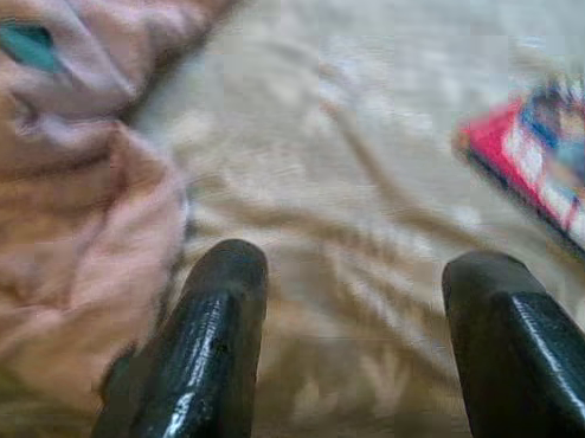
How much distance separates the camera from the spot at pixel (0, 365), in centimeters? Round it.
28 cm or so.
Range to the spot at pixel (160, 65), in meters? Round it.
0.42 m, roughly.
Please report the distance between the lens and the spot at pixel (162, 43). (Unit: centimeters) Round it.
I'd estimate 40 cm.
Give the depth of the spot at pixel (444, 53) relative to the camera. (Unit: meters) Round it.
Roughly 0.44 m.
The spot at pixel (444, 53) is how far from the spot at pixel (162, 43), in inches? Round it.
Roughly 10 in in a straight line.
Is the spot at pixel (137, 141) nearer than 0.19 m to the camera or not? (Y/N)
N
